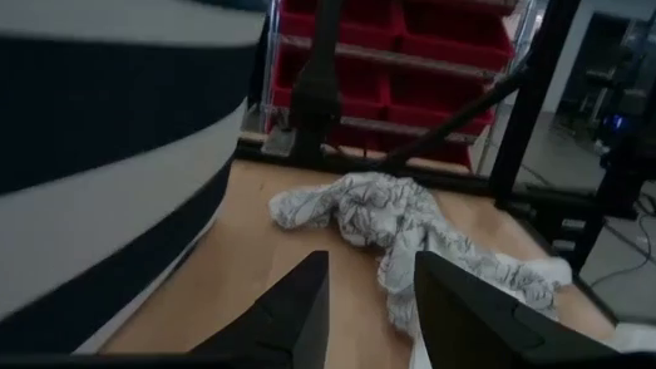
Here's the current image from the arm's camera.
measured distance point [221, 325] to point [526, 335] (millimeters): 323
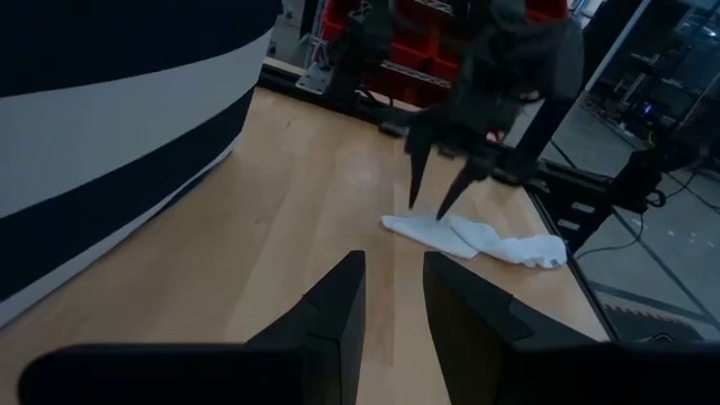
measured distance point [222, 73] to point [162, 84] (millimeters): 75
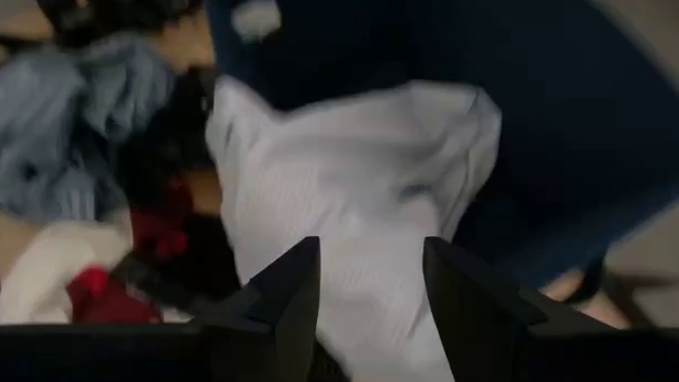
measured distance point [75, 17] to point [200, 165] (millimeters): 231
